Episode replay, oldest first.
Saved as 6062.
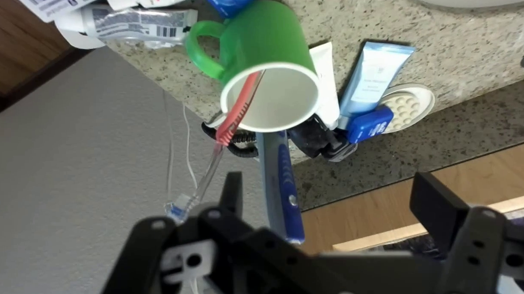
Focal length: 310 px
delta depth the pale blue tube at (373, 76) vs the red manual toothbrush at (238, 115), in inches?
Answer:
3.5
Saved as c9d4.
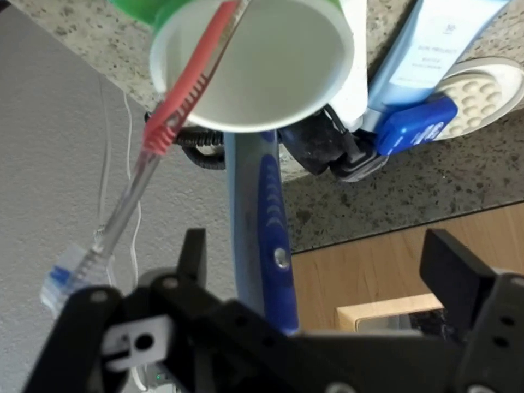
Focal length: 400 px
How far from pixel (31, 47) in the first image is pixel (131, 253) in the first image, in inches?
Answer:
57.4
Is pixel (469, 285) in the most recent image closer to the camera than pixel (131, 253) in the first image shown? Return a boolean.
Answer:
false
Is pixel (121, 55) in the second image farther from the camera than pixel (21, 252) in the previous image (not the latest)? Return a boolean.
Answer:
false
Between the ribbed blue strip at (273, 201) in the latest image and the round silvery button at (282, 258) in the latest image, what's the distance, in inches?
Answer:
1.1
